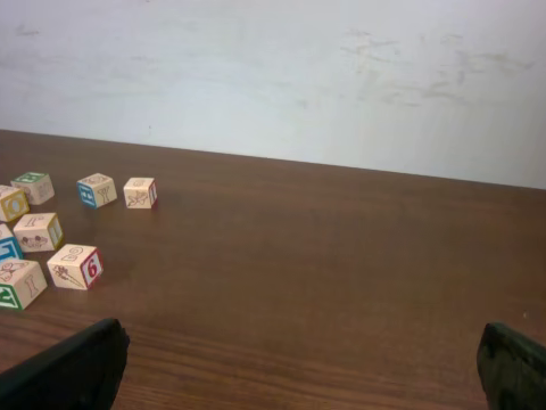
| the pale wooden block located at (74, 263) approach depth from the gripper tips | 201 mm |
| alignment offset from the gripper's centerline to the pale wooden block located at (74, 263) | left: 202 mm / down: 113 mm |
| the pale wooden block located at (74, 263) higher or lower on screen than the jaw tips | higher |
